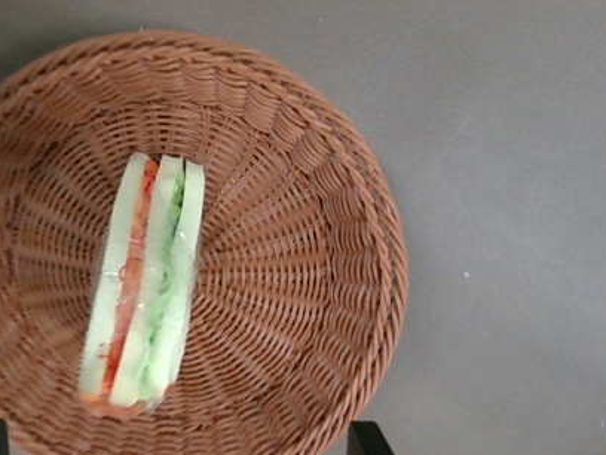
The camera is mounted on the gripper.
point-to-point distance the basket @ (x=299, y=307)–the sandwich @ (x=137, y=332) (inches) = 5.2
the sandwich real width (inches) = 2.0
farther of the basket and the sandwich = basket
